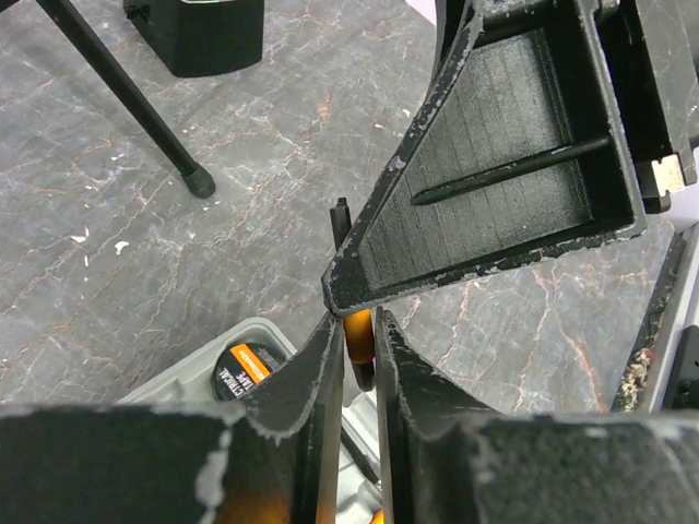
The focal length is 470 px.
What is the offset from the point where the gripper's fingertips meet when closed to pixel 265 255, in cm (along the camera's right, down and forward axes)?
(-6.5, -2.3, 20.1)

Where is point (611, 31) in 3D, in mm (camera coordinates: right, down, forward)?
(65, -57, 114)

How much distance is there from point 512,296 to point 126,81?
1.095ft

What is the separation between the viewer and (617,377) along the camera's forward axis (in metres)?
0.406

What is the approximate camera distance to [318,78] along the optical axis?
1.569ft

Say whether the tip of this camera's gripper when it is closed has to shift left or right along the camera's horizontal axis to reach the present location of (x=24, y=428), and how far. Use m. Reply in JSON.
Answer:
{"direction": "left", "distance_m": 0.026}

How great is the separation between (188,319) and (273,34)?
12.92 inches

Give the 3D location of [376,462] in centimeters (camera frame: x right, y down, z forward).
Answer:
(1.6, 11.9, 27.9)

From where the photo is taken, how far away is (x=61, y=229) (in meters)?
0.310

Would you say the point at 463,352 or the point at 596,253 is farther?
the point at 596,253

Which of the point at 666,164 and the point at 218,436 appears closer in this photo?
the point at 218,436

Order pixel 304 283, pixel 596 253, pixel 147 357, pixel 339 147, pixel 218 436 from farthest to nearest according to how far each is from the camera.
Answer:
1. pixel 596 253
2. pixel 339 147
3. pixel 304 283
4. pixel 147 357
5. pixel 218 436

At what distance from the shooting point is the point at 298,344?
323 millimetres

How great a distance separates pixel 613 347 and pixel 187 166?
1.292 ft

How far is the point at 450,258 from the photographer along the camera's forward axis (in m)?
0.125

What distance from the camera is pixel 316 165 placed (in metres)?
0.414

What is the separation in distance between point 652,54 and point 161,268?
292 millimetres

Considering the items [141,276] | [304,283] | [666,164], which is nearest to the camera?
[666,164]

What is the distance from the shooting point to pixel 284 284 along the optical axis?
344 mm

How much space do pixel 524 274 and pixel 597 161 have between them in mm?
338

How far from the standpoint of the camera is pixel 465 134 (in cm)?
12.0

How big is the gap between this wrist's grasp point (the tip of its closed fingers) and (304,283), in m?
0.203

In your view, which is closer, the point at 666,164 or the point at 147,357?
the point at 666,164

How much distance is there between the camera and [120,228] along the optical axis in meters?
0.324

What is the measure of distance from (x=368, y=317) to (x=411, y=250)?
0.028 metres

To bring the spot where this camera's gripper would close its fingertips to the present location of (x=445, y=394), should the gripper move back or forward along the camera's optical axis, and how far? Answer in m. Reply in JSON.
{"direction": "back", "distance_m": 0.067}

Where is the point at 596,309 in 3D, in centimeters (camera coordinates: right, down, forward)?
(23.7, 4.5, 44.2)
